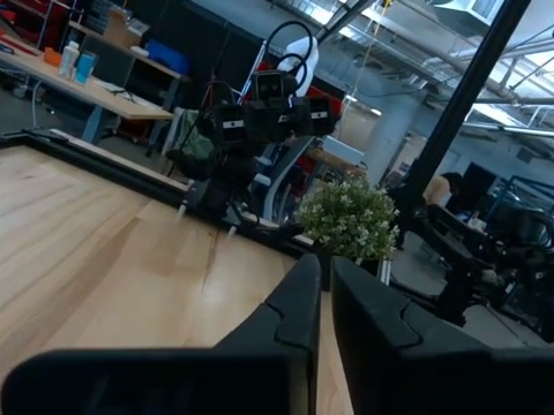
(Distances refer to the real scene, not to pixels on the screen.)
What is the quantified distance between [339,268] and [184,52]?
13.241 ft

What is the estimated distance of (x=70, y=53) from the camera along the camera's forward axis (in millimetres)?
1937

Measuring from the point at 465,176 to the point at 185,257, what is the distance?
494.5cm

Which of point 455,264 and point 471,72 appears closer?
point 471,72

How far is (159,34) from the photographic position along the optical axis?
12.011ft

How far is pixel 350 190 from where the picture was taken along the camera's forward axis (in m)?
0.64

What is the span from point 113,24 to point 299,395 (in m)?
3.99

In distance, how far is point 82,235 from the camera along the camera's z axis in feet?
1.64

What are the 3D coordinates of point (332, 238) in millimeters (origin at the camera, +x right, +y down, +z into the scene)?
(95, 52, 629)

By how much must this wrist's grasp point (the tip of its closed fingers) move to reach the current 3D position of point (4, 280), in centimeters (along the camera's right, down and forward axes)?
(-27.4, 5.0, 25.3)

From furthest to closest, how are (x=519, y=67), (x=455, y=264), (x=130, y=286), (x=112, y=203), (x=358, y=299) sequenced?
1. (x=519, y=67)
2. (x=455, y=264)
3. (x=112, y=203)
4. (x=130, y=286)
5. (x=358, y=299)

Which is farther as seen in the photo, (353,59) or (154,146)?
(353,59)

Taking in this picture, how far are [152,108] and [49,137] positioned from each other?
172.4 centimetres

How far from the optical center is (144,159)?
3247mm

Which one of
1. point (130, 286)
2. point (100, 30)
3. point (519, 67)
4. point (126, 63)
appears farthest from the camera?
point (519, 67)

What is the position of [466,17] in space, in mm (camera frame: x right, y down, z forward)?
(1979, -1978, 3808)

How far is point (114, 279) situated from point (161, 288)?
55 mm

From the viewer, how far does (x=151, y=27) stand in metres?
3.64

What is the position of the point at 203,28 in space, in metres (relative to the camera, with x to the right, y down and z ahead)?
(-0.719, -1.765, 3.702)

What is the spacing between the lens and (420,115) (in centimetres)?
480.4

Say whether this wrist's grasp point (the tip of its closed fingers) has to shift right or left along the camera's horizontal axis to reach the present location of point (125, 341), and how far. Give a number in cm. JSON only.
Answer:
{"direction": "left", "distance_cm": 15.8}

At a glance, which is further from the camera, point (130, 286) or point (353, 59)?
point (353, 59)

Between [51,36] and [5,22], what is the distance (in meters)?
1.80

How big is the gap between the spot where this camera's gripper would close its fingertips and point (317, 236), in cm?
53.1

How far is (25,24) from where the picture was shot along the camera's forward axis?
337.3cm

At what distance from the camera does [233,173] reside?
2.457ft

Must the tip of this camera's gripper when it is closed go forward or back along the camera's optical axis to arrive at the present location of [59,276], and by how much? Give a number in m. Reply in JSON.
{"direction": "forward", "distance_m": 0.293}
